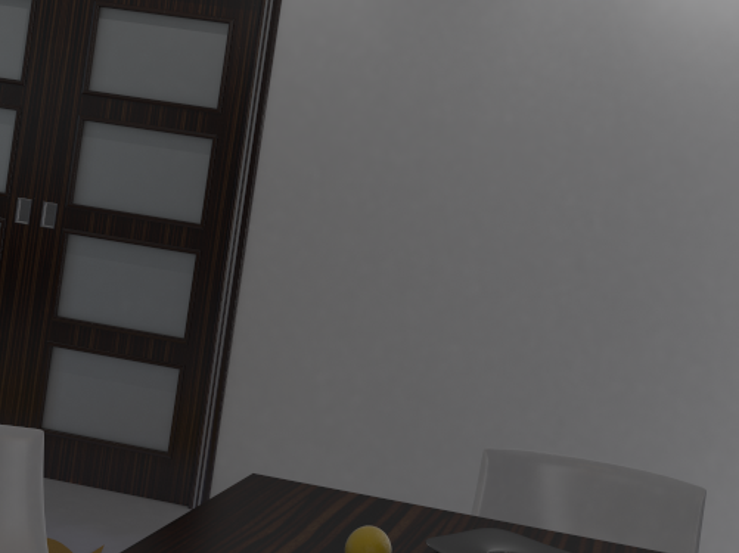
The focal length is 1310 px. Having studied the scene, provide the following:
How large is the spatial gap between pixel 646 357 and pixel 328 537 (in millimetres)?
2790

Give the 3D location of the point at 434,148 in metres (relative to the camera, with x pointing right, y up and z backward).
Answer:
(0.24, 0.48, -4.85)

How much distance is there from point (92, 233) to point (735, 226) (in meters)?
2.46

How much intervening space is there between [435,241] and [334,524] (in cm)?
272

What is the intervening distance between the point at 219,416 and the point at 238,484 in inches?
107

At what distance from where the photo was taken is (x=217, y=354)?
5.06m

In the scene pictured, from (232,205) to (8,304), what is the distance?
102cm

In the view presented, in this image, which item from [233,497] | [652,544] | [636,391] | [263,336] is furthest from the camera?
[263,336]

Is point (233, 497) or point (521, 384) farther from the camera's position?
point (521, 384)

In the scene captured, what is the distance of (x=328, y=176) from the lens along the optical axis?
4.95m

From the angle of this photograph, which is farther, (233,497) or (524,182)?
(524,182)

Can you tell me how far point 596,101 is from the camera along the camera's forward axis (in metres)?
4.71

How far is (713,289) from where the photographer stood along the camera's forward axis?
4.64 meters

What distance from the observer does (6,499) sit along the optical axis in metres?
2.49

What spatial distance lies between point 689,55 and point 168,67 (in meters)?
1.99

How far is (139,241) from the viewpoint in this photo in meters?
5.15

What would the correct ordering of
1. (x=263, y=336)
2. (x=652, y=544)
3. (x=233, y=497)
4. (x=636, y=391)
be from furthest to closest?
(x=263, y=336)
(x=636, y=391)
(x=652, y=544)
(x=233, y=497)

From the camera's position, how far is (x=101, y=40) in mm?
5172

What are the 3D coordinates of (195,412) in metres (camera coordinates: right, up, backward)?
(-0.67, -0.52, -5.13)

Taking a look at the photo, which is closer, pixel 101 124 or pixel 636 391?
pixel 636 391

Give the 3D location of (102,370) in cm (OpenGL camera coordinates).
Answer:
(-105, -37, -523)

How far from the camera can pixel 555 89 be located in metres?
4.74

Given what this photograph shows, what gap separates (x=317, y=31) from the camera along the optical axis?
4.93 m
